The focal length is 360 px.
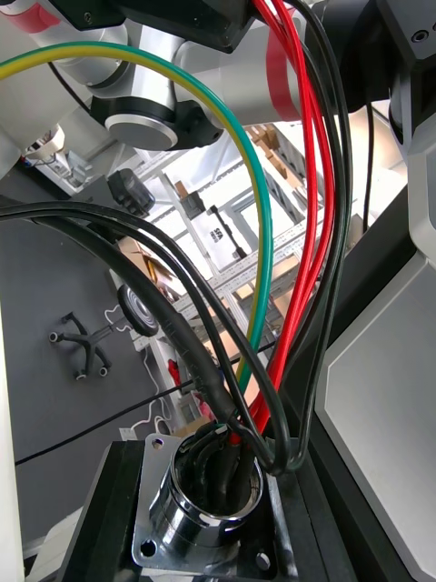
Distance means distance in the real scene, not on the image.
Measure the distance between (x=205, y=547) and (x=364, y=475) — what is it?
117 mm

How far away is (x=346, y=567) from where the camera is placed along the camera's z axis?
7.3cm

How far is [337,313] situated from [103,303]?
2.534 m

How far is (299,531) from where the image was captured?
80 millimetres

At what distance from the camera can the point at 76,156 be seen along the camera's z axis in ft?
9.097

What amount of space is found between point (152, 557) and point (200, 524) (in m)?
0.012

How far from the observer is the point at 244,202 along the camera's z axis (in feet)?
12.863

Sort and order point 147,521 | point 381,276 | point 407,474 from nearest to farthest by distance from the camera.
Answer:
point 147,521 → point 407,474 → point 381,276

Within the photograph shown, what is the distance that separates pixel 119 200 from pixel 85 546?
2.849 meters

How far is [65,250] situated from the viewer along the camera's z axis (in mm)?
2483

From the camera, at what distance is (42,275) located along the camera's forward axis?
6.769 ft

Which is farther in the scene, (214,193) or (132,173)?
(214,193)

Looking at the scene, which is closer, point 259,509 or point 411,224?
point 259,509

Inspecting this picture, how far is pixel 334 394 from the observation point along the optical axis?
185mm

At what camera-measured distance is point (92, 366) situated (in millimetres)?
1964

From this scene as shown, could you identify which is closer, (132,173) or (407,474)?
(407,474)

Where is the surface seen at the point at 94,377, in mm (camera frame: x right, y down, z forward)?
(-672, 494, 1991)

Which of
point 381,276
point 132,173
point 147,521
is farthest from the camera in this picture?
point 132,173

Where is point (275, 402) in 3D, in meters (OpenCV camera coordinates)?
(0.015, 0.027, 0.086)

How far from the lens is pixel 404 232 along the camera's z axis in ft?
0.605

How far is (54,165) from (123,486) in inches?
113.83

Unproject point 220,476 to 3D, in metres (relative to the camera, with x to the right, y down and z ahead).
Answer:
(0.001, 0.047, 0.088)
